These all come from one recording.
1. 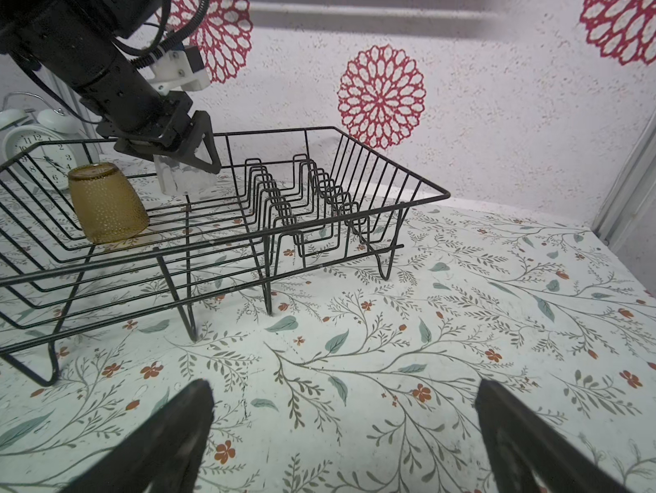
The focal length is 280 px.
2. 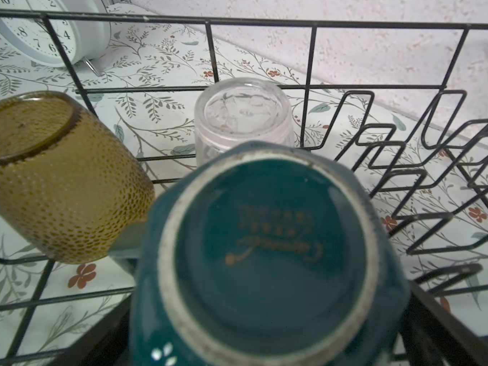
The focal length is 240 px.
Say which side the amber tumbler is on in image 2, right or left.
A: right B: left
B

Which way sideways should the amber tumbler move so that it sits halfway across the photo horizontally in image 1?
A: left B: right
B

